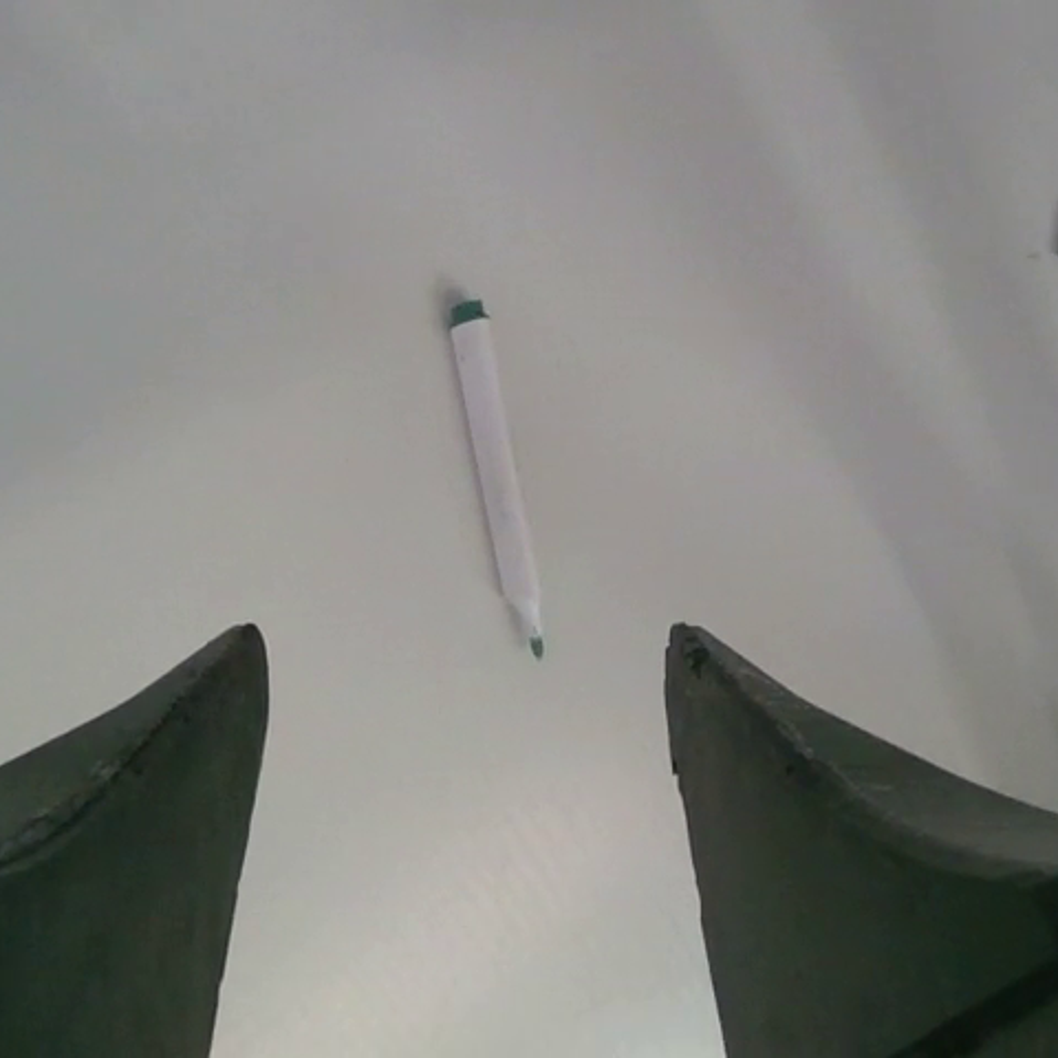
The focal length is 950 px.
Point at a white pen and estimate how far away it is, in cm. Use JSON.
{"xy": [468, 329], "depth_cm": 29.2}
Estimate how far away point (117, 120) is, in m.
0.255
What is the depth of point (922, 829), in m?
0.072
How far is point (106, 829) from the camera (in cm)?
8.4
